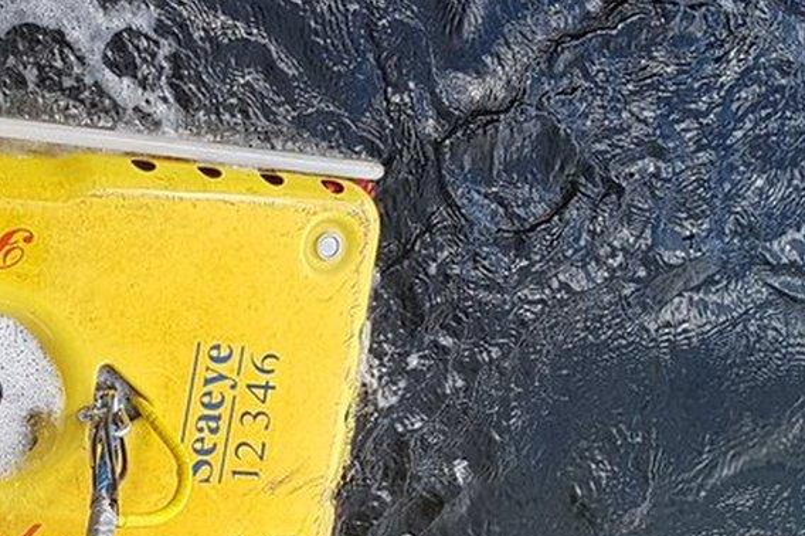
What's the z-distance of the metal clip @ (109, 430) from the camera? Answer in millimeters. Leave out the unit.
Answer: 2772
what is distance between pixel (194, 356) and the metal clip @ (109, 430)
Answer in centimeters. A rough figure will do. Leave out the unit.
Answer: 19
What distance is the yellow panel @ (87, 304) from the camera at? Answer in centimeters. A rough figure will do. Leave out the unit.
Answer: 284
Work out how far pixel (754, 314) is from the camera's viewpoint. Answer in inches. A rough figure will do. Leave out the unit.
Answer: 135
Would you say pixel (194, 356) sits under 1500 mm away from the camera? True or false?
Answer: false
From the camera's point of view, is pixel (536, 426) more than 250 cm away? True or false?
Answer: true
